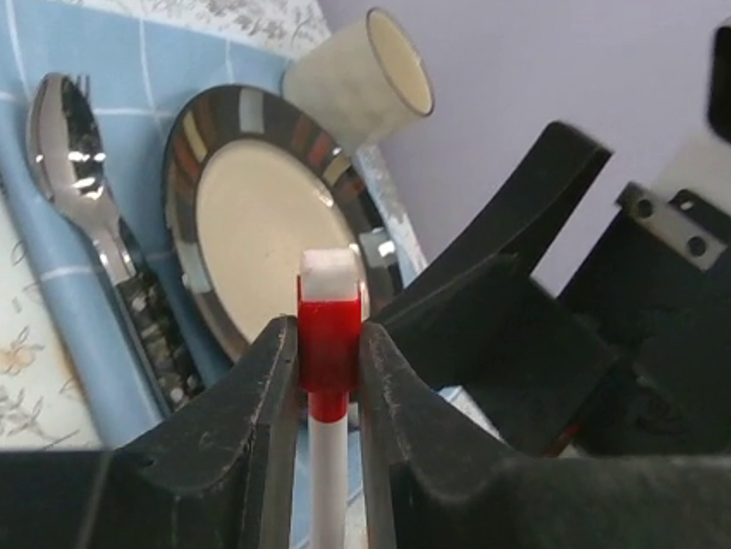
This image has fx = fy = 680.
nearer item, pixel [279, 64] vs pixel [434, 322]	pixel [434, 322]
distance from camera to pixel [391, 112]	0.48 m
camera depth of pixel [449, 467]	0.07 m
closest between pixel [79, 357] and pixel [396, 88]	pixel [79, 357]
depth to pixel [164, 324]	0.32 m
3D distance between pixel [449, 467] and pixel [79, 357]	0.25 m
